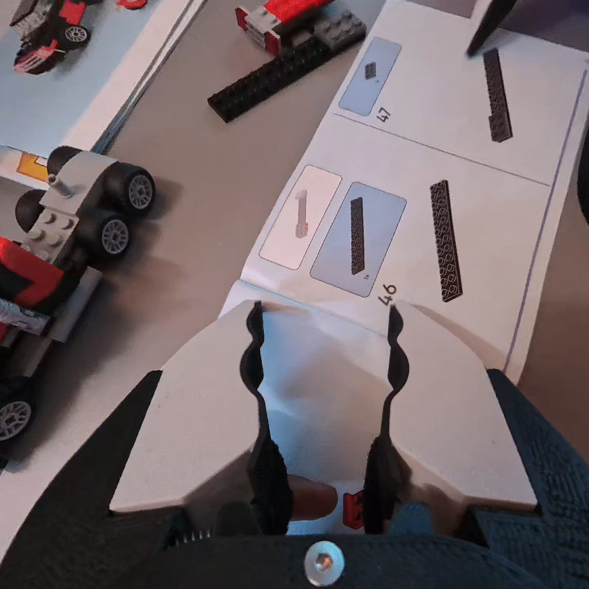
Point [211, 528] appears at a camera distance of 6.4 cm.
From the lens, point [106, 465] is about 6.8 cm away.
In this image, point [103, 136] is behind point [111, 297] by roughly 2.9 cm.
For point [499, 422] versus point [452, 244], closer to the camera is point [499, 422].
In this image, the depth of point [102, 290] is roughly 16.2 cm.
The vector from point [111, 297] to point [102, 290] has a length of 0.5 cm.
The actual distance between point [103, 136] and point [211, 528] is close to 19.2 cm.
